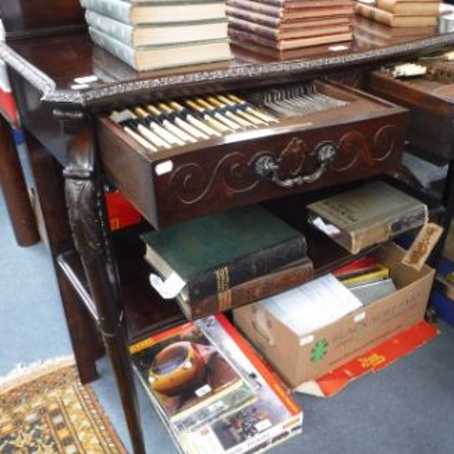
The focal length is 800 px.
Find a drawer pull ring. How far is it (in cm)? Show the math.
Position in the image: (273, 166)
Edges: (258, 174), (334, 158)
Size in pixels = √((334 - 258)² + (174 - 158)²) = 78 px
Real size ≈ 14.1 cm
Depth = focal length · real size / size in pixels = 800 · 14.1 / 78 = 144.6 cm
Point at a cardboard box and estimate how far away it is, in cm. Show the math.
Position in the image: (341, 330)
Edges: (265, 355), (432, 283)
Size in pixels = √((432 - 265)² + (355 - 283)²) = 182 px
Real size ≈ 47.2 cm
Depth = focal length · real size / size in pixels = 800 · 47.2 / 182 = 207.5 cm
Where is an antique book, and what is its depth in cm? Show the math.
Position in the image: (222, 251)
Edges: (149, 263), (302, 237)
Size in pixels = √((302 - 149)² + (263 - 237)²) = 155 px
Real size ≈ 33.2 cm
Depth = focal length · real size / size in pixels = 800 · 33.2 / 155 = 171.4 cm
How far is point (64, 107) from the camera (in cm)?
140.5
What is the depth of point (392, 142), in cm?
158.5
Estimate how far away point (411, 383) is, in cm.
211.9
